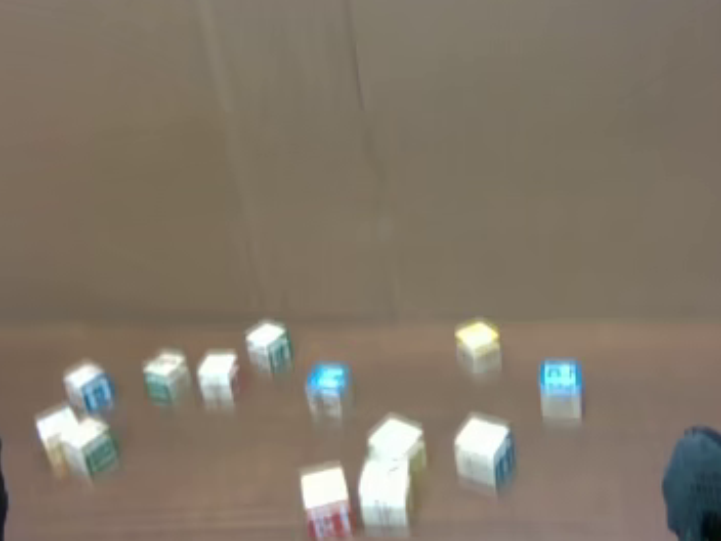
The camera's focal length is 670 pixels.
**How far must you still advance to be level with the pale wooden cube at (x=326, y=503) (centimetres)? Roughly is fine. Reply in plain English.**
Roughly 24 centimetres.

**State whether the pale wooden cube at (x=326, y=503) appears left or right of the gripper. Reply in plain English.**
It's left for the pale wooden cube at (x=326, y=503).

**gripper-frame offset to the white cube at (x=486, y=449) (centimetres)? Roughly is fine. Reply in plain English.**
It's 9 centimetres right, 26 centimetres down and 28 centimetres forward in the gripper's frame.

